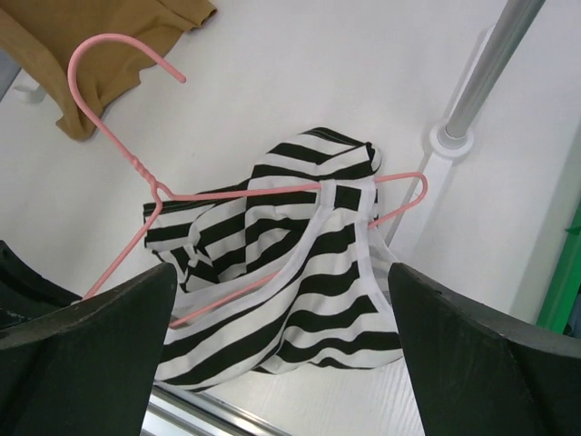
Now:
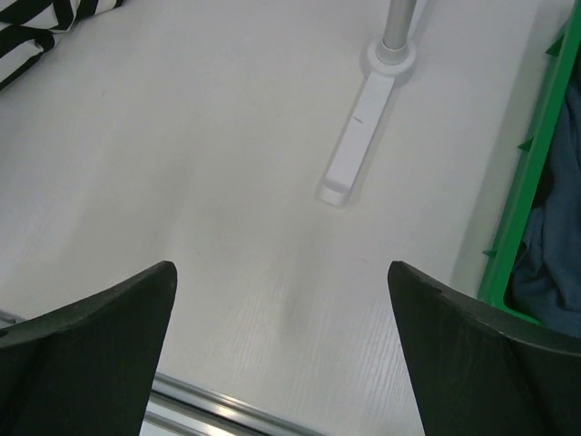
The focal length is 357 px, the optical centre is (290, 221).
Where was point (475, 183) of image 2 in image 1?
[522, 259]
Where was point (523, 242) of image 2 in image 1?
[569, 323]
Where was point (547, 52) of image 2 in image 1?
out of view
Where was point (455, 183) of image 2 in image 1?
[503, 258]
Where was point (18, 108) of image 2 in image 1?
[120, 162]
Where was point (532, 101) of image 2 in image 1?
[579, 186]
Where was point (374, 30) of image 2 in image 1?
[435, 111]
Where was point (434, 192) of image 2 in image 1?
[484, 264]
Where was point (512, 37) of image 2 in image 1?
[562, 125]
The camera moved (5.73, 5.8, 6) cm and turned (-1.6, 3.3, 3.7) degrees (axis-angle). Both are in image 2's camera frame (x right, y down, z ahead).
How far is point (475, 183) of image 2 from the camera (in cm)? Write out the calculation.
In image 1: (522, 259)
Lens distortion: small
Without the rotation = (522, 259) rotated by (1.6, -3.3, -3.7) degrees = (495, 234)
Disparity in y = 234 - 183 = 51 px
Pixels from centre = 234 - 221 = 13 px
Depth = (focal length × move down - pixels from centre × move ahead) / disparity = (357 × 5.8 - 13 × 6) / 51 = (2070.6 - 78) / 51 = 1992.6 / 51 = 39.1 cm
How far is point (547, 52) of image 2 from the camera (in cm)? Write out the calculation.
In image 1: out of view, so can't triangulate
Depth by eye ≈ 40.4 cm
